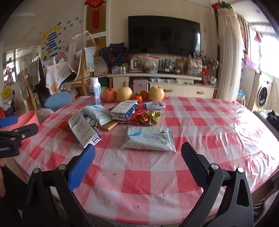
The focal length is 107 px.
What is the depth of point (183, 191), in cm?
15.2
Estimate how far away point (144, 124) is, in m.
0.352
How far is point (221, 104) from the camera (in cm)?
49.3
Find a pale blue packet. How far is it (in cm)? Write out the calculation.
Position in the image: (148, 138)
Edges: (125, 136), (173, 139)
Size in the image = √((173 - 125)² + (139 - 136)²) = 48 px
Physical size ≈ 13.1 cm
Depth = focal length · physical size / size in the image = 107 · 13.1 / 48 = 29.2 cm
